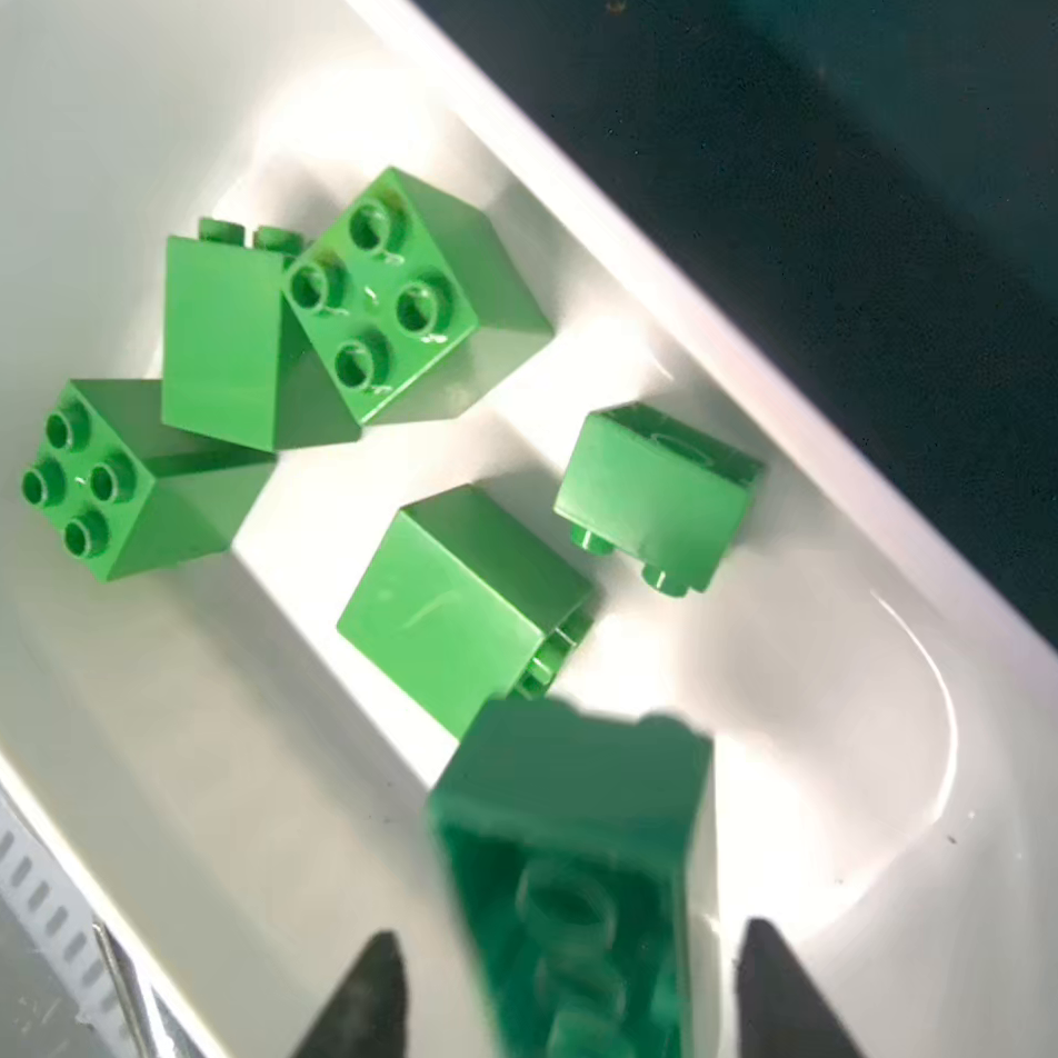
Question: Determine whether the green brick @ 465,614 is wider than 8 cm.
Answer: No.

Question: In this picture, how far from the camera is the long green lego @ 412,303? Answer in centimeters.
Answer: It's roughly 13.3 cm from the lens.

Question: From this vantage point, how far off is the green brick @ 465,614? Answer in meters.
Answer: 0.147 m, roughly.

